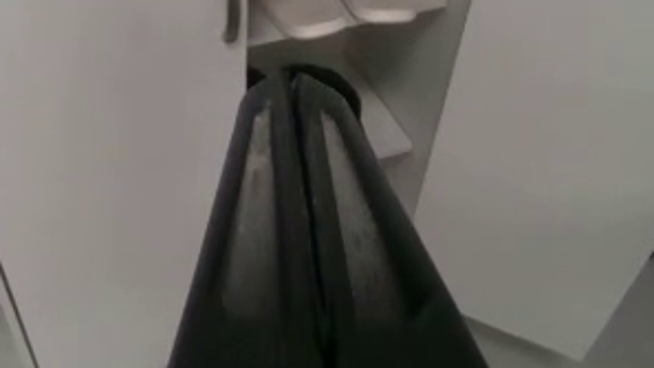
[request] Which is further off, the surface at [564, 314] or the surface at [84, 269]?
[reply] surface at [564, 314]
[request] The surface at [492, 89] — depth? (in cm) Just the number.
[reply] 81.9
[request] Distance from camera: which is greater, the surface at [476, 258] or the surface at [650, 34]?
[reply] surface at [476, 258]
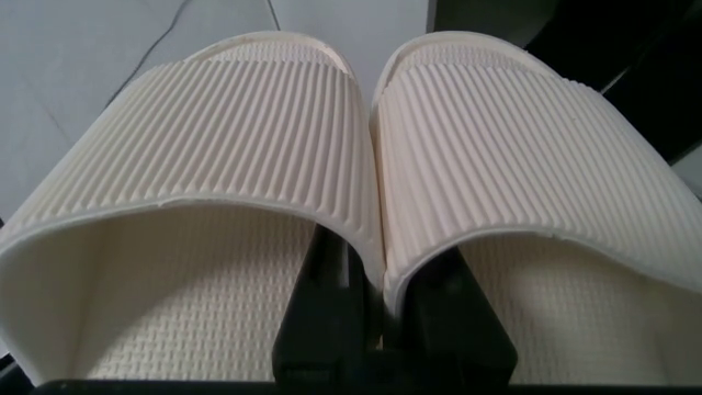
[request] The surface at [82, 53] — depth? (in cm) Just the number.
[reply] 115.1
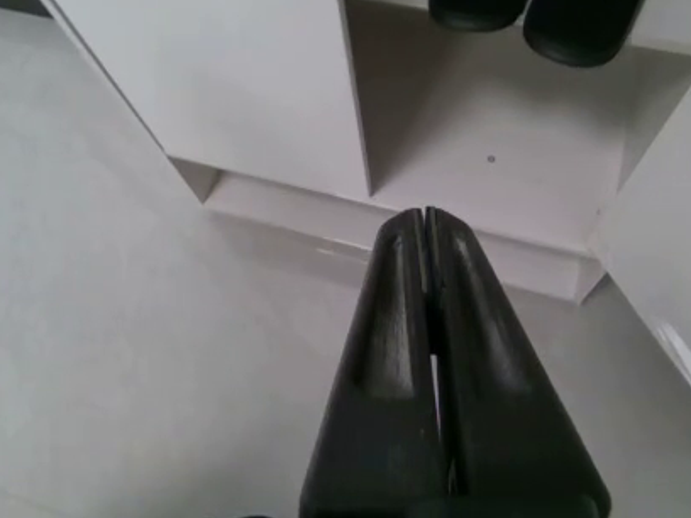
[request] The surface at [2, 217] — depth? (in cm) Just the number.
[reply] 99.0
